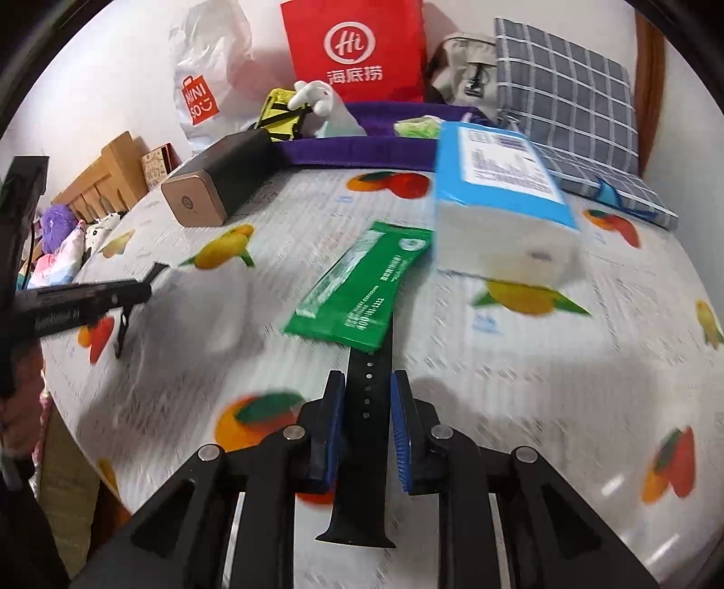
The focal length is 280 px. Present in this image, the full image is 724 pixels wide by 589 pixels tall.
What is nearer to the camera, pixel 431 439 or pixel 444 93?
pixel 431 439

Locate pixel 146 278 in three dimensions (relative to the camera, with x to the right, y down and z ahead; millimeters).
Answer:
(-196, -26, 188)

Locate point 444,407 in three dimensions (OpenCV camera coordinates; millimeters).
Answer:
(37, 48, 125)

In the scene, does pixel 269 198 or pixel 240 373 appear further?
pixel 269 198

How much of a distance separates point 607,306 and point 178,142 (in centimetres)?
103.4

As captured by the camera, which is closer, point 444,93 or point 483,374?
point 483,374

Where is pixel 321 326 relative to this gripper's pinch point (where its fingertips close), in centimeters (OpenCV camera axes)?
(-2.5, -2.7, 1.5)

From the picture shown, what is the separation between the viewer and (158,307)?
18.6 cm

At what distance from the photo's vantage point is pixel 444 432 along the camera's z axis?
0.08 meters

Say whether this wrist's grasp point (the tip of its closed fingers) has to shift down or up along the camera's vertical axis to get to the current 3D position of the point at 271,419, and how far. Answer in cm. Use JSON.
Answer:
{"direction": "down", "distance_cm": 2.0}

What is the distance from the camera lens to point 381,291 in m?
0.15

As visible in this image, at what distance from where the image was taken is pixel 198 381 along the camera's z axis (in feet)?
0.47

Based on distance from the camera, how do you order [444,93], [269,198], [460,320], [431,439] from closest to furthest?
1. [431,439]
2. [460,320]
3. [269,198]
4. [444,93]

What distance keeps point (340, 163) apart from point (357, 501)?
0.30 metres

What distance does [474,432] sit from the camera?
0.12m

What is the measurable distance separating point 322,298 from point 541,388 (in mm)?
130

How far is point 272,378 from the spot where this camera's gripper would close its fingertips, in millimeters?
55

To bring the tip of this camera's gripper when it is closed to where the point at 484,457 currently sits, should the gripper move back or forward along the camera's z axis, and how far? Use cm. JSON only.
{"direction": "back", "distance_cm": 5.9}

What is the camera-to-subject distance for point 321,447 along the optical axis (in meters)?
0.07

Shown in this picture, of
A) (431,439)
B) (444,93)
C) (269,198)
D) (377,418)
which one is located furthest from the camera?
(444,93)

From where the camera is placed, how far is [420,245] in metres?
0.18

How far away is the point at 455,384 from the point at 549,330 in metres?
0.07

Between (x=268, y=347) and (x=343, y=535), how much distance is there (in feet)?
0.36

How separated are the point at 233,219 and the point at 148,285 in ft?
0.37

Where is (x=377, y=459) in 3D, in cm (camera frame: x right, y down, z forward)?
(0.4, 6.1, 10.2)

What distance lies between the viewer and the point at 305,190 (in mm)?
264

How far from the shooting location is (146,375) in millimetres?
148
